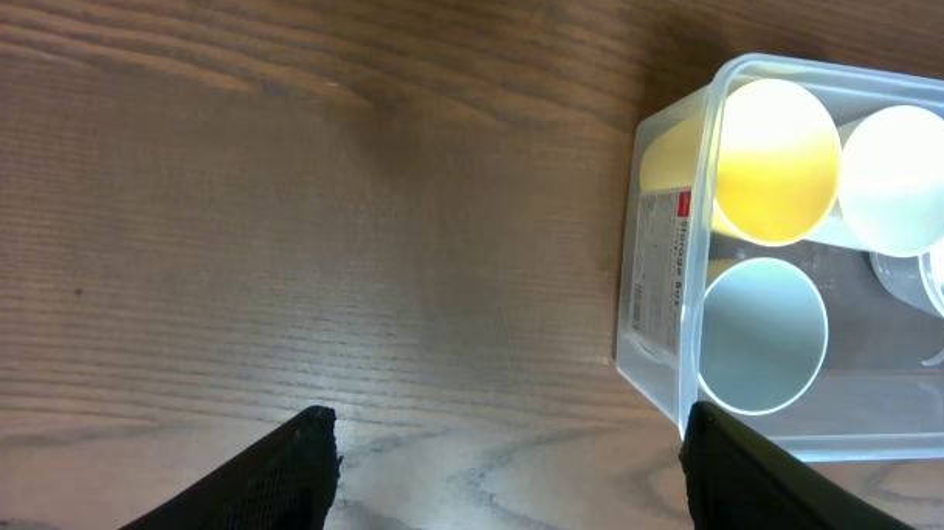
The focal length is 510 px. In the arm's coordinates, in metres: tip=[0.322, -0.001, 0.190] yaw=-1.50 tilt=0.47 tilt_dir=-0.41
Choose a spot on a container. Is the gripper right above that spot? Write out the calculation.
Container: at (893, 403)
Spot straight below the gripper: (421, 303)
Offset right in the picture ≈ 0.313 m
Offset up in the picture ≈ -0.070 m
Picture right, in the arm's axes = (cos(yaw), sin(yaw)) = (cos(-1.50), sin(-1.50)) = (0.071, -0.997)
Picture up, in the arm's axes = (-sin(yaw), cos(yaw)) = (0.997, 0.071)
Move = offset right × picture right + offset up × picture up = 0.313 × (0.071, -0.997) + (-0.070) × (0.997, 0.071) = (-0.048, -0.317) m
New position = tip + move = (0.322, -0.001) + (-0.048, -0.317) = (0.274, -0.318) m
Distance to move = √((-0.048)² + (-0.317)²) = 0.321 m
Lined up (within 0.02 m)? 0.321 ≥ 0.02, so no
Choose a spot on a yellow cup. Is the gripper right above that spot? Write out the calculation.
Yellow cup: at (780, 141)
Spot straight below the gripper: (421, 303)
Offset right in the picture ≈ 0.170 m
Offset up in the picture ≈ 0.088 m
Picture right, in the arm's axes = (cos(yaw), sin(yaw)) = (cos(-1.50), sin(-1.50)) = (0.071, -0.997)
Picture up, in the arm's axes = (-sin(yaw), cos(yaw)) = (0.997, 0.071)
Move = offset right × picture right + offset up × picture up = 0.170 × (0.071, -0.997) + 0.088 × (0.997, 0.071) = (0.100, -0.163) m
New position = tip + move = (0.322, -0.001) + (0.100, -0.163) = (0.422, -0.164) m
Distance to move = √(0.100² + (-0.163)²) = 0.191 m
Lined up (within 0.02 m)? 0.191 ≥ 0.02, so no
